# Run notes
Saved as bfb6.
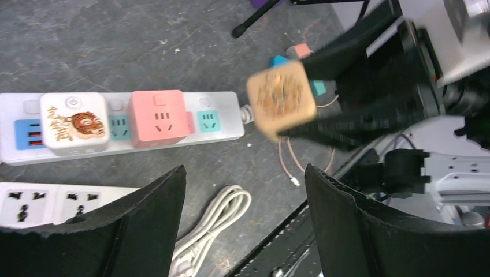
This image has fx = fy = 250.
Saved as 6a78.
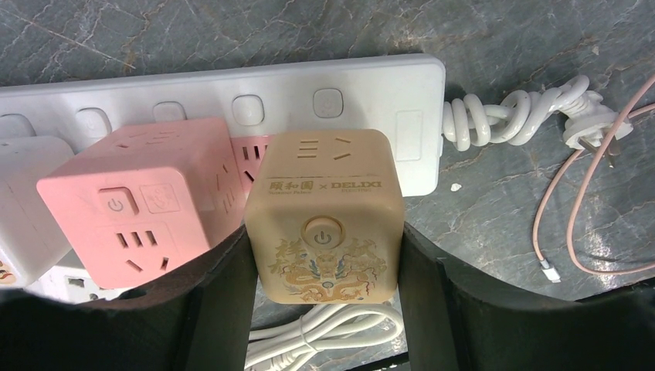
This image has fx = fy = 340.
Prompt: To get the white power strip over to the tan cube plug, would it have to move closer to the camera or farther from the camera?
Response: Closer.

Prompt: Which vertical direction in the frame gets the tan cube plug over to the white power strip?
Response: Up.

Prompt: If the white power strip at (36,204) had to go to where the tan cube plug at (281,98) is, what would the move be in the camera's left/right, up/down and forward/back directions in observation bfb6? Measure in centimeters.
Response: 25.4 centimetres right; 10.6 centimetres up; 3.7 centimetres back.

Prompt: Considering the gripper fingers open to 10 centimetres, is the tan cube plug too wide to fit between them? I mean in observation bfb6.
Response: No.

